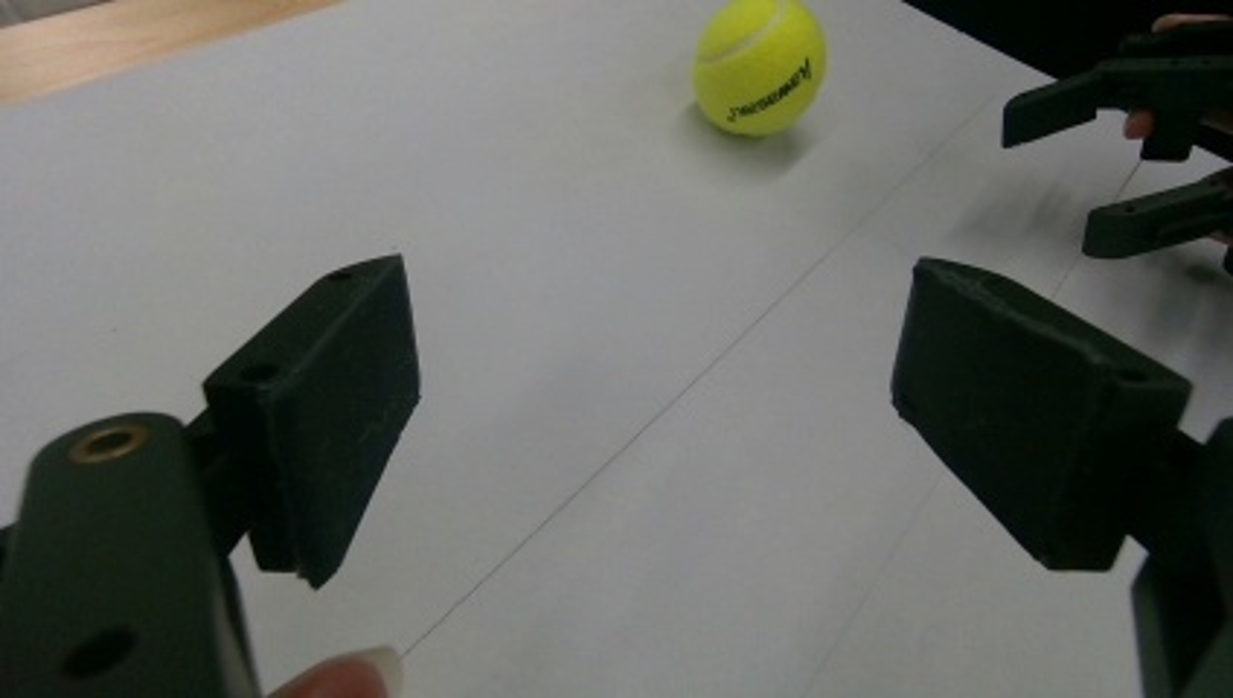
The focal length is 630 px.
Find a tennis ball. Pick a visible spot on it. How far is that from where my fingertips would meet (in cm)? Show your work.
Where the fingertips would meet: pixel (644, 321), depth ≈ 10.8 cm
Tennis ball: pixel (760, 62), depth ≈ 29.4 cm
Ahead = object depth - fingertip depth = 29.4 - 10.8 = 18.6 cm
Right of the fingertips ≈ 6.3 cm
Down from the fingertips ≈ -12.9 cm
Distance = √(ahead² + right² + down²) = √(18.6² + 6.3² + (-12.9)²) = 23.5 cm
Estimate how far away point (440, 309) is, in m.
0.247
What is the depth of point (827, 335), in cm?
27.3
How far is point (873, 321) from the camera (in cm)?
28.2
